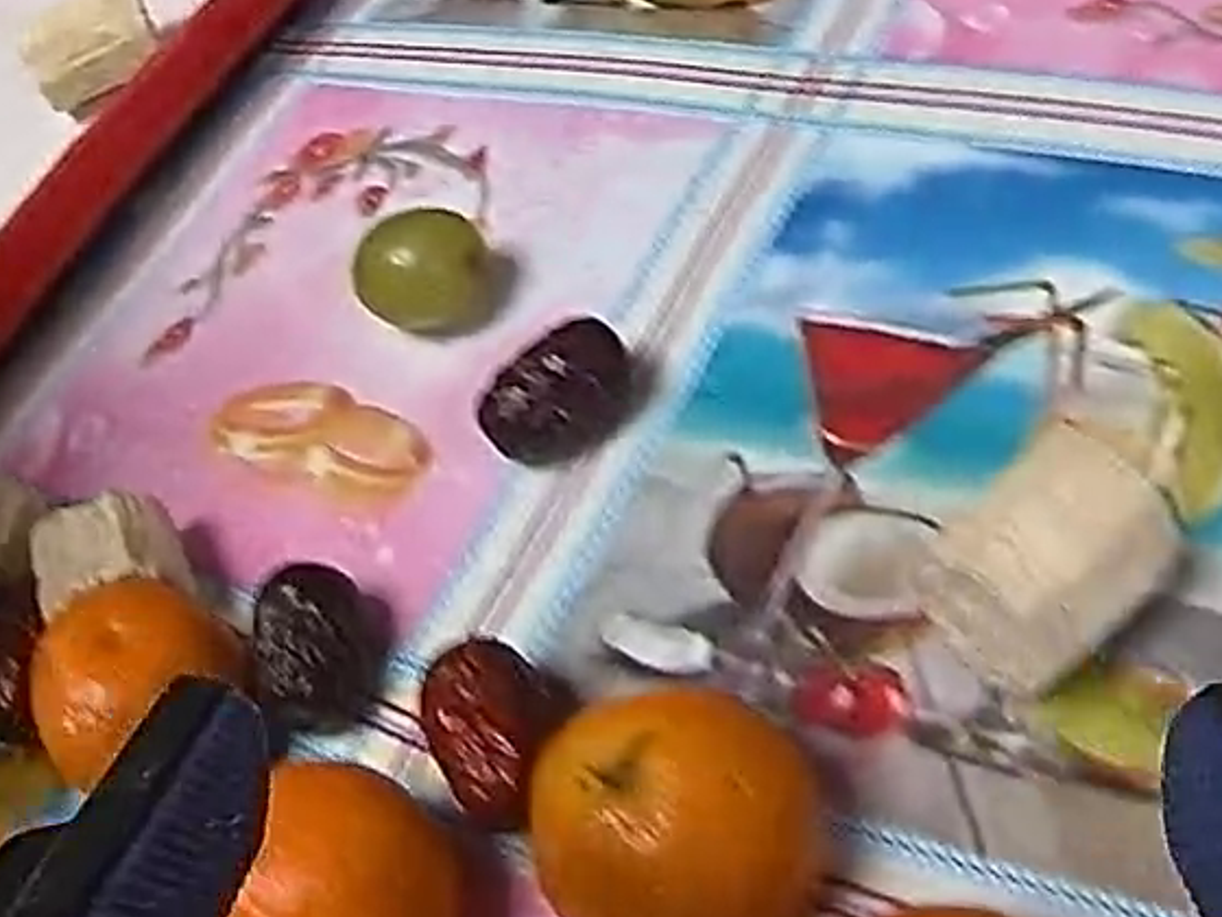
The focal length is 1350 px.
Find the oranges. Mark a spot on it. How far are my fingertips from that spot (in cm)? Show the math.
Where the fingertips would meet: pixel (720, 704), depth ≈ 12.9 cm
Oranges: pixel (673, 822), depth ≈ 14.9 cm
Forward = object depth - fingertip depth = 14.9 - 12.9 = 2.0 cm
Right of the fingertips ≈ -0.5 cm
Down from the fingertips ≈ 2.0 cm
Total distance = √(forward² + right² + down²) = √(2.0² + (-0.5)² + 2.0²) = 2.9 cm
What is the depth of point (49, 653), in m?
0.191
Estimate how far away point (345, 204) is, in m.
0.294
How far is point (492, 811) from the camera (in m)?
0.173
